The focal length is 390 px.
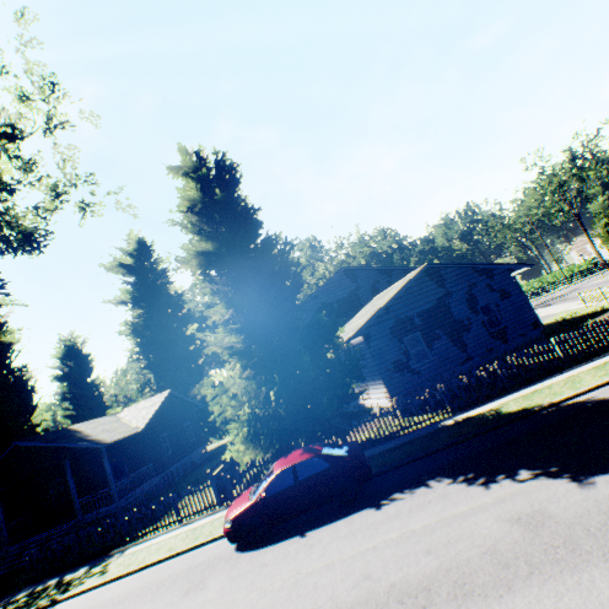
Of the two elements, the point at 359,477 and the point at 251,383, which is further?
the point at 251,383

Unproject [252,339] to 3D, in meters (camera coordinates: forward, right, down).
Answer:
(17.26, -2.33, 1.50)

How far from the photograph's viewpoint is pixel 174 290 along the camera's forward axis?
42375 millimetres

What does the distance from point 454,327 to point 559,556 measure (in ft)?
53.2

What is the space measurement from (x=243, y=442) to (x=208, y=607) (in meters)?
7.34

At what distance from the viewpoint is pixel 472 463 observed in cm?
1147

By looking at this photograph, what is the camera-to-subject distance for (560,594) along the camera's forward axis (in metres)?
5.96

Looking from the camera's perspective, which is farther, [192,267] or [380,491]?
[192,267]

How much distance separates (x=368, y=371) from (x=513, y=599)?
1532cm

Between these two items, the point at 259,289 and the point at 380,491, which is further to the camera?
the point at 259,289

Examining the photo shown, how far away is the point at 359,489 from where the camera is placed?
1309 centimetres

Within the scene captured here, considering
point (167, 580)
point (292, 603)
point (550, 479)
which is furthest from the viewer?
point (167, 580)

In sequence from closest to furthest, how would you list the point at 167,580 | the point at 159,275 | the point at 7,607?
the point at 167,580, the point at 7,607, the point at 159,275

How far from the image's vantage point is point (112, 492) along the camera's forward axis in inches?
932

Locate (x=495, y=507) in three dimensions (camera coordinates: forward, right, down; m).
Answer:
(8.77, 3.91, 4.17)

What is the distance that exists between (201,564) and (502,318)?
1903cm

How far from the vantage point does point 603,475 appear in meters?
8.34

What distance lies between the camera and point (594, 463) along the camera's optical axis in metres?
8.90

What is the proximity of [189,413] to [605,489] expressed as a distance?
3466cm

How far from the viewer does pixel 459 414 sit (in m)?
16.4

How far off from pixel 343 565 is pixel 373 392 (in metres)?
13.3

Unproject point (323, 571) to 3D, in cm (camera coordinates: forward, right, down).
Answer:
(903, 37, 572)

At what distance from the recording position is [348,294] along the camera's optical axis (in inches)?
1264
